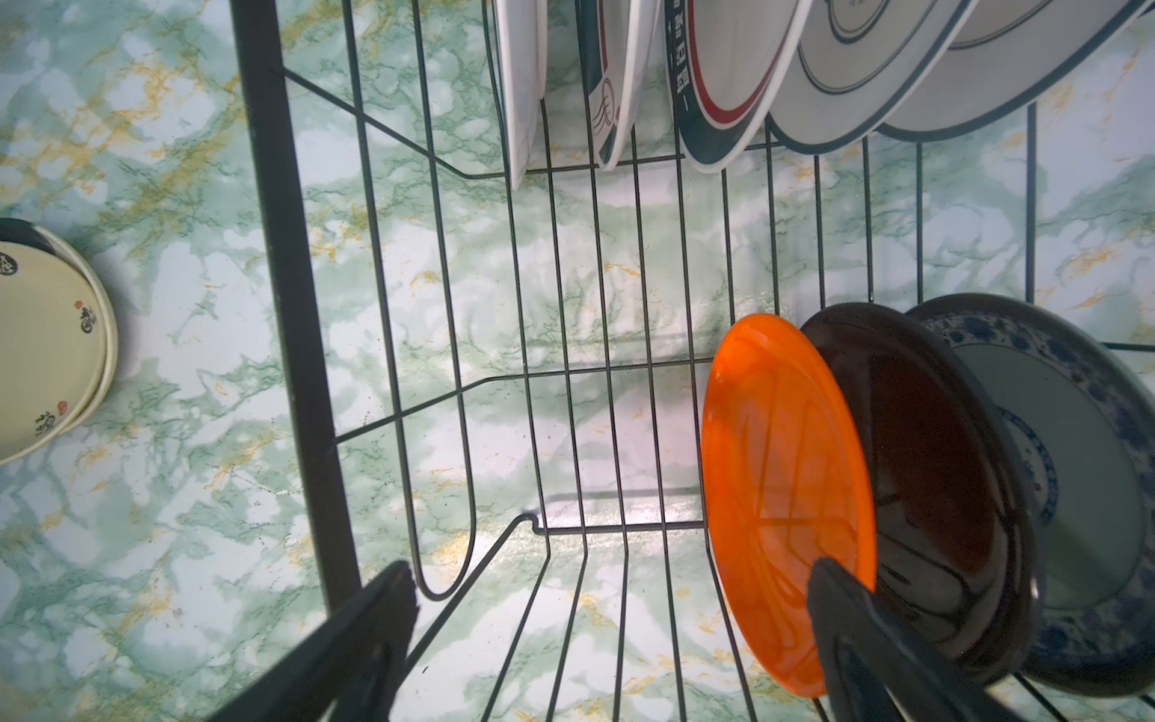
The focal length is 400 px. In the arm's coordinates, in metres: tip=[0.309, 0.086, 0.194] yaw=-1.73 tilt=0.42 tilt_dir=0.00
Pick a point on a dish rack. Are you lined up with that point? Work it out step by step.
Dish rack: at (499, 452)
Going straight down, the gripper lands at: (621, 420)
Error right in the image ~ -0.086 m
Error up in the image ~ -0.025 m
Image right, in the arm's axes = (cos(yaw), sin(yaw)) = (cos(-1.73), sin(-1.73)) = (-0.159, -0.987)
Image up, in the arm's axes = (-sin(yaw), cos(yaw)) = (0.987, -0.159)
Move = error right * image right + error up * image up = -0.086 * (-0.159, -0.987) + (-0.025) * (0.987, -0.159) = (-0.011, 0.089) m
Target = tip + move = (0.309, 0.086) + (-0.011, 0.089) = (0.298, 0.175) m
Length of the move = sqrt((-0.011)**2 + 0.089**2) = 0.090 m
Lined up (within 0.02 m)? 0.090 >= 0.02, so no
